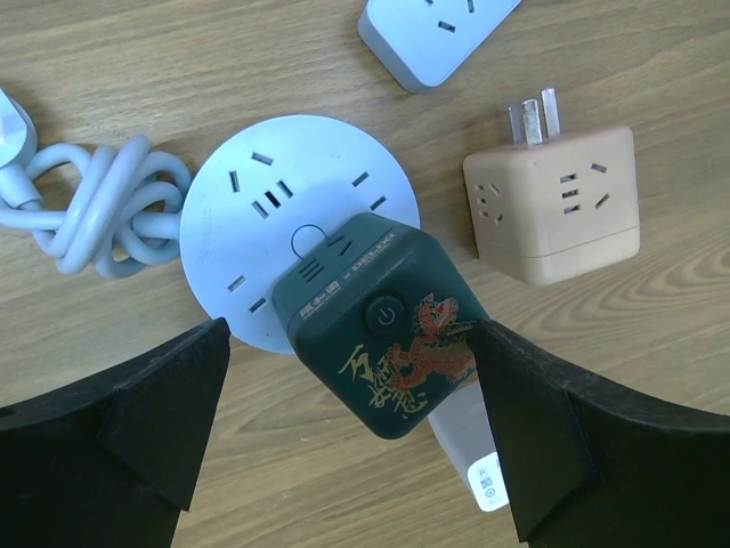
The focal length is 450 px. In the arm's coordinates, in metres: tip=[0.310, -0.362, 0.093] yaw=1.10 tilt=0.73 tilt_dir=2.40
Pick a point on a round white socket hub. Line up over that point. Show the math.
Round white socket hub: pixel (290, 177)
Where the gripper would land: (350, 329)
Error right in the image ≈ -0.015 m
Error up in the image ≈ 0.051 m
Image right, in the arm's axes = (cos(yaw), sin(yaw)) = (cos(1.10), sin(1.10)) = (0.454, 0.891)
Image up, in the arm's axes = (-sin(yaw), cos(yaw)) = (-0.891, 0.454)
Move = error right × image right + error up × image up = -0.015 × (0.454, 0.891) + 0.051 × (-0.891, 0.454) = (-0.052, 0.010) m
Goal = tip + move = (0.310, -0.362) + (-0.052, 0.010) = (0.258, -0.352) m
Distance to move = √((-0.052)² + 0.010²) = 0.053 m
Lined up before the move (within 0.02 m)? 0.053 ≥ 0.02, so no
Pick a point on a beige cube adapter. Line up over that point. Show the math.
Beige cube adapter: pixel (553, 200)
Where the gripper would land: (350, 329)
Error right in the image ≈ 0.087 m
Error up in the image ≈ 0.041 m
Image right, in the arm's axes = (cos(yaw), sin(yaw)) = (cos(1.10), sin(1.10)) = (0.454, 0.891)
Image up, in the arm's axes = (-sin(yaw), cos(yaw)) = (-0.891, 0.454)
Move = error right × image right + error up × image up = 0.087 × (0.454, 0.891) + 0.041 × (-0.891, 0.454) = (0.003, 0.096) m
Goal = tip + move = (0.310, -0.362) + (0.003, 0.096) = (0.313, -0.266) m
Distance to move = √(0.003² + 0.096²) = 0.096 m
Lined up before the move (within 0.02 m)? 0.096 ≥ 0.02, so no
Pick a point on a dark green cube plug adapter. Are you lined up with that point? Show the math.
Dark green cube plug adapter: pixel (379, 311)
Where the gripper would land: (350, 329)
Error right in the image ≈ 0.007 m
Error up in the image ≈ 0.009 m
Image right, in the arm's axes = (cos(yaw), sin(yaw)) = (cos(1.10), sin(1.10)) = (0.454, 0.891)
Image up, in the arm's axes = (-sin(yaw), cos(yaw)) = (-0.891, 0.454)
Move = error right × image right + error up × image up = 0.007 × (0.454, 0.891) + 0.009 × (-0.891, 0.454) = (-0.005, 0.010) m
Goal = tip + move = (0.310, -0.362) + (-0.005, 0.010) = (0.305, -0.352) m
Distance to move = √((-0.005)² + 0.010²) = 0.011 m
Lined up (within 0.02 m)? 0.011 < 0.02, so yes
